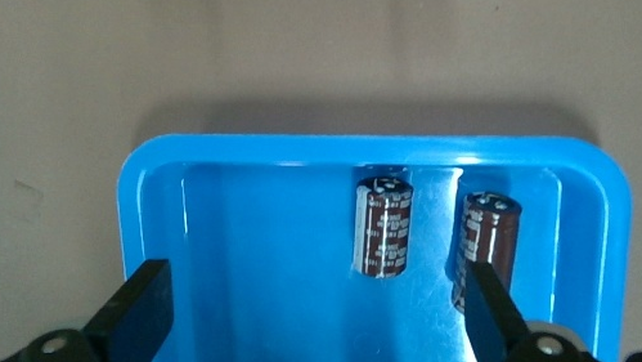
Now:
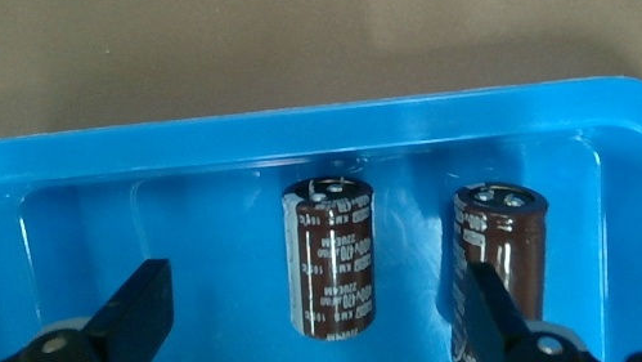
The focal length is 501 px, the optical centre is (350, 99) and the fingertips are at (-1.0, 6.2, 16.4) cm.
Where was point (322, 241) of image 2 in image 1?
[380, 217]
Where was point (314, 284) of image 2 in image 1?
[372, 242]
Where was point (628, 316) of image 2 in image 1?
[568, 285]
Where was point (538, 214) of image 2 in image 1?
[515, 215]
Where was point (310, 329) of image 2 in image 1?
[365, 269]
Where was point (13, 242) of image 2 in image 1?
[178, 196]
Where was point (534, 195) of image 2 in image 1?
[514, 202]
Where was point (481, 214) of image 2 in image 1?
[479, 211]
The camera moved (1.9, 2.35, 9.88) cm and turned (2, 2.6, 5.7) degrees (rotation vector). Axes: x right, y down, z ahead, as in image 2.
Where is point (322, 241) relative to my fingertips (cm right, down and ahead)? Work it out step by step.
In image 1: (380, 217)
Lens distortion: small
Without the rotation = (380, 217) rotated by (-2, -2.6, -5.7) degrees = (370, 233)
Disparity in x = 370 − 322 = 48 px
Pixels from centre = 370 − 350 = 20 px
Depth = (focal length × move right − pixels from centre × move ahead) / disparity = (501 × 1.9 − 20 × 9.88) / 48 = (951.9 − 197.6) / 48 = 754.3 / 48 = 15.7 cm
Right of the camera = (x − centre x) × depth / focal length = (322 − 350) × 15.7 / 501 = -0.9 cm
Down from the camera = (y − centre y) × depth / focal length = (241 − 99) × 15.7 / 501 = 4.4 cm
From the fingertips = (right, down, depth) − fingertips = (-0.9, 4.4, 15.7) − (-1.0, 6.2, 16.4) = (0.1, -1.8, -0.7) cm
Would the fingertips close on that exact spot? no
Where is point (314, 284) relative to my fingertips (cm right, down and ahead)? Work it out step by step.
In image 1: (372, 242)
Lens distortion: small
Without the rotation = (372, 242) rotated by (-2, -2.6, -5.7) degrees = (364, 259)
Disparity in x = 364 − 314 = 50 px
Pixels from centre = 364 − 350 = 14 px
Depth = (focal length × move right − pixels from centre × move ahead) / disparity = (501 × 1.9 − 14 × 9.88) / 50 = (951.9 − 138.32) / 50 = 813.58 / 50 = 16.3 cm
Right of the camera = (x − centre x) × depth / focal length = (314 − 350) × 16.3 / 501 = -1.2 cm
Down from the camera = (y − centre y) × depth / focal length = (284 − 99) × 16.3 / 501 = 6.0 cm
From the fingertips = (right, down, depth) − fingertips = (-1.2, 6.0, 16.3) − (-1.0, 6.2, 16.4) = (-0.2, -0.2, -0.1) cm
Would the fingertips close on that exact spot? yes
